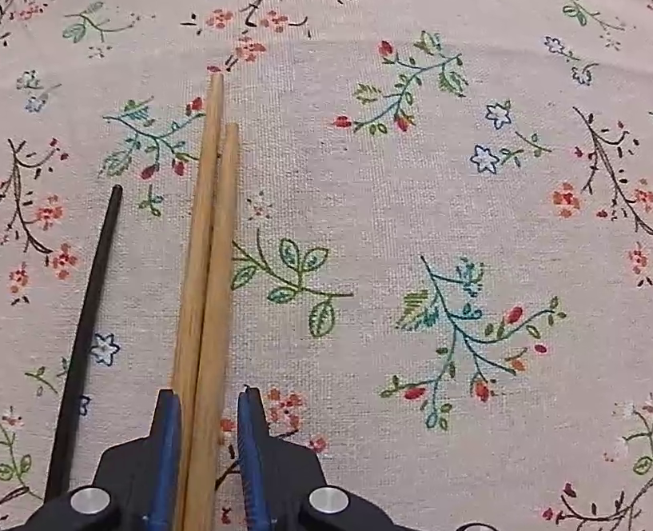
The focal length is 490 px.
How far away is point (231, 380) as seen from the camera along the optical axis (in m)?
0.129

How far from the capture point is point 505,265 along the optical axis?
0.453ft

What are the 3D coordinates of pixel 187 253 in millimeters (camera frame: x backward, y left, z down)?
(-136, 39, -3)

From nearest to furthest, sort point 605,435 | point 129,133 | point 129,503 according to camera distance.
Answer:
point 129,503, point 605,435, point 129,133

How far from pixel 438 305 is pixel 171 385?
0.076m

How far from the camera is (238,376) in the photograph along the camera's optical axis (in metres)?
0.129

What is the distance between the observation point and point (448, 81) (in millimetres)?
154

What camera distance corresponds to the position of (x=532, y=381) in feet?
0.426

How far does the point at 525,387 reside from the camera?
0.425ft

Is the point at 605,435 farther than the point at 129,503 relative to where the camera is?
Yes

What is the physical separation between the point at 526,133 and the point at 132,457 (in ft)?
0.478

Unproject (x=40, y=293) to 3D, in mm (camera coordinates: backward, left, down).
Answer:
(-134, 88, 8)

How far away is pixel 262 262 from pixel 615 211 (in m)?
0.117

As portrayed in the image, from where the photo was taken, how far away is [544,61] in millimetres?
158

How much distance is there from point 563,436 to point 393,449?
52 millimetres

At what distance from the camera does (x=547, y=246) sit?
14.0cm

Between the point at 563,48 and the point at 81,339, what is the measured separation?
0.197m

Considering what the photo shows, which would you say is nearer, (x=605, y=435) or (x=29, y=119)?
(x=605, y=435)

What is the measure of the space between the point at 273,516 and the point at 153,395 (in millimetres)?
68

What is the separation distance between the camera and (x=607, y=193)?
0.145 meters

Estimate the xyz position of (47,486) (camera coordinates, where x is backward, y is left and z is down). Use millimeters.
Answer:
(-117, 79, 66)

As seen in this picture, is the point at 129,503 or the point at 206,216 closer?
the point at 129,503

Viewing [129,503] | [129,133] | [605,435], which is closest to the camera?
[129,503]
